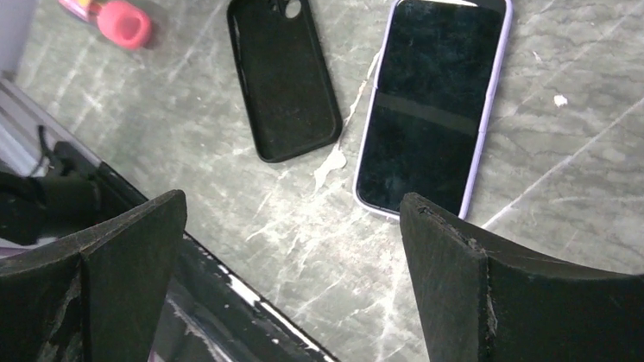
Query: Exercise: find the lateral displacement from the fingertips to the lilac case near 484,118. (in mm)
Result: right: 112
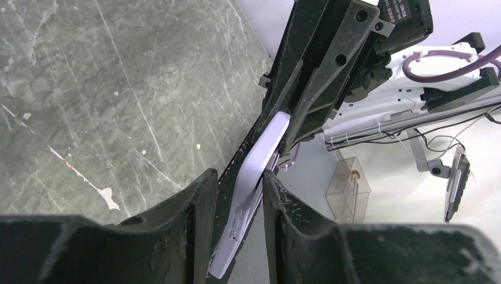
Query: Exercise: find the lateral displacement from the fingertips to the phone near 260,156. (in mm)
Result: right: 12
